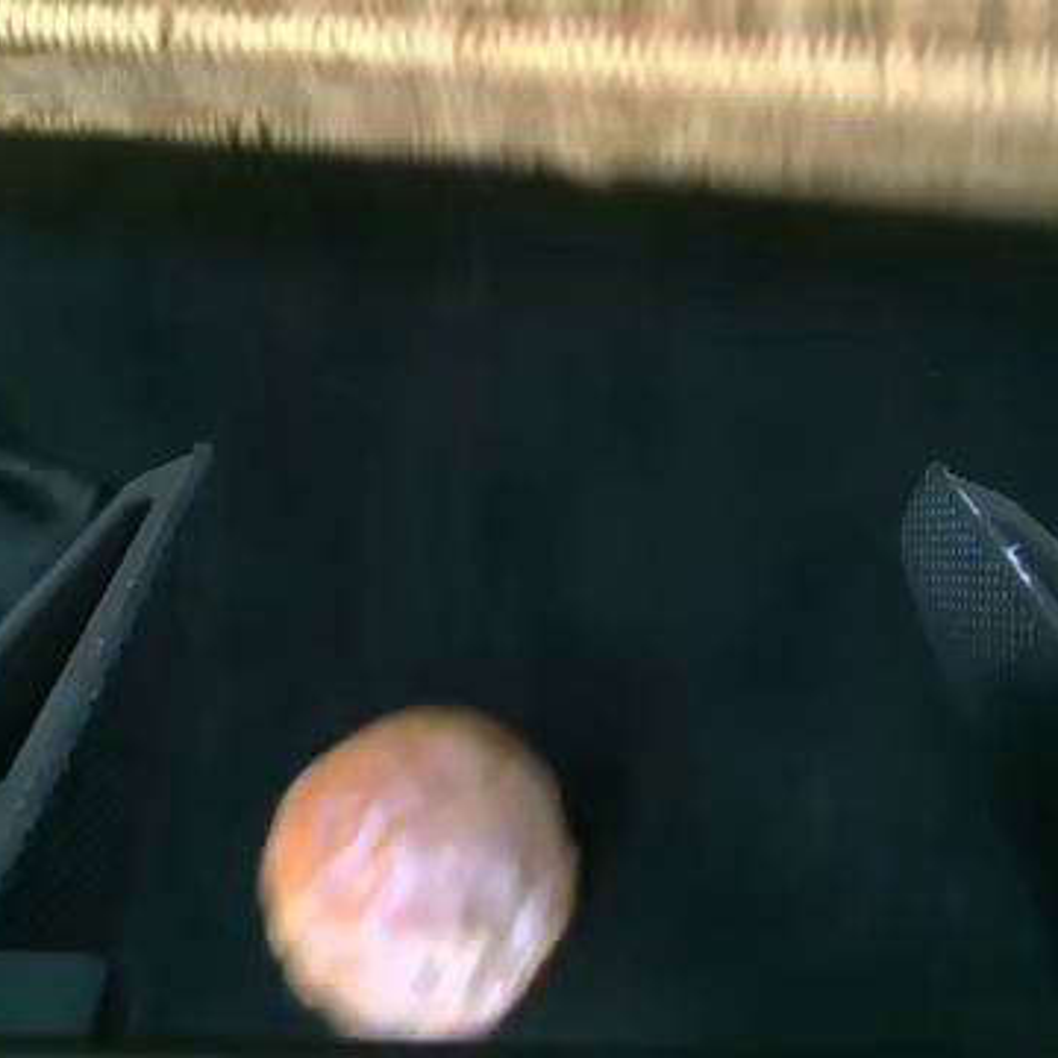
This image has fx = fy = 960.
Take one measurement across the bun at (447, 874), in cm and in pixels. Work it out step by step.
True size: about 7.6 cm
Endpoints: (260, 874), (577, 874)
Size in pixels = 577 - 260 = 317 px
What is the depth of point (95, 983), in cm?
6.4
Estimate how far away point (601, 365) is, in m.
0.235
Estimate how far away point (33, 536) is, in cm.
24.9
